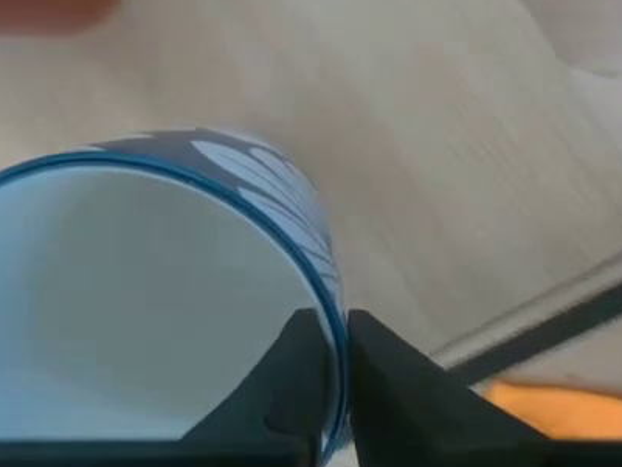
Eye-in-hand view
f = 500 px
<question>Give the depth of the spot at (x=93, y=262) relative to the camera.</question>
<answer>109mm or so.</answer>
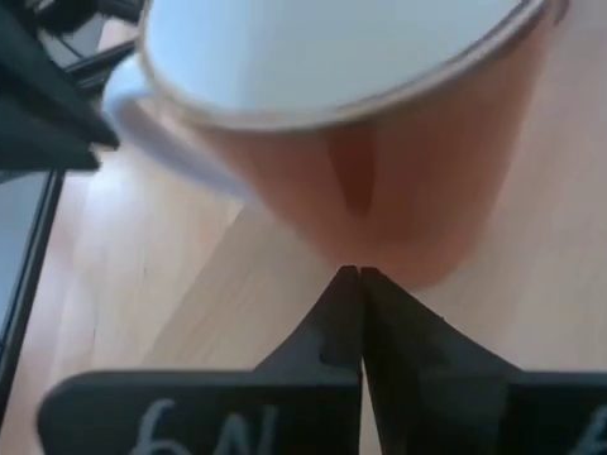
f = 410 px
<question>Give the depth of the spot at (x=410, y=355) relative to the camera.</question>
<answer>64mm or so.</answer>
